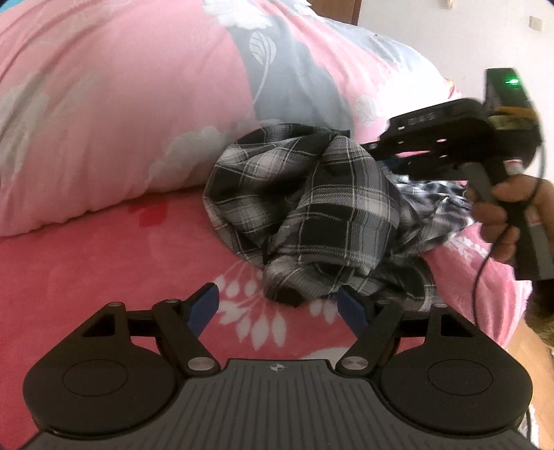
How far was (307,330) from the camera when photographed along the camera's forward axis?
0.576 feet

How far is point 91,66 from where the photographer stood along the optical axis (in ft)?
0.518

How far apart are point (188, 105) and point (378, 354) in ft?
0.813

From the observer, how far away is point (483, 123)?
0.519 feet

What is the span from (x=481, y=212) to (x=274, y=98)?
0.248 meters

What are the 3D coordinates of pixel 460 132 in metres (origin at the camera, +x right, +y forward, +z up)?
(0.162, 0.179, 0.083)

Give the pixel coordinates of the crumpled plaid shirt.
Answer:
(312,215)

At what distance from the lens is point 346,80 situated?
32.3 cm

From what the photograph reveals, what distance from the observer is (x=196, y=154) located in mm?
251

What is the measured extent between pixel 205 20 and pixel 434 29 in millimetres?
1735

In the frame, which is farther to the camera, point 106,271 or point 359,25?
point 359,25

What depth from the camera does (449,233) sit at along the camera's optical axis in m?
0.273

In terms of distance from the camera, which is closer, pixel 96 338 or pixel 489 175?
pixel 96 338

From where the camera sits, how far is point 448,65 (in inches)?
44.57

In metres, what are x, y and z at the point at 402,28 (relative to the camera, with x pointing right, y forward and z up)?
(0.875, 1.273, 1.382)

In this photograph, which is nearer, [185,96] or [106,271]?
[106,271]

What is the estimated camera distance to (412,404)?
0.142ft

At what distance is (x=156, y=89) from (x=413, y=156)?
0.282 m
